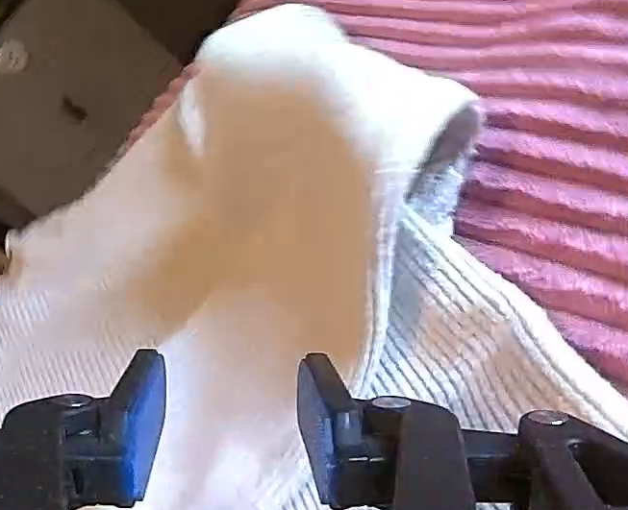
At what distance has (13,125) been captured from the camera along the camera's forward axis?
1.194 m

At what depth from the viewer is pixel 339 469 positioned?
0.097m

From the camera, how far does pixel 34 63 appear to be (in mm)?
1168

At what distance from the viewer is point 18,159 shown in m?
1.223

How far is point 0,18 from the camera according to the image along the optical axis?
114.0 centimetres

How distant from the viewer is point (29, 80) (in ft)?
3.859

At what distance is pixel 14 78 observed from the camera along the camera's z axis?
45.79 inches

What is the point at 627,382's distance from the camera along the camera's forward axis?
5.90 inches
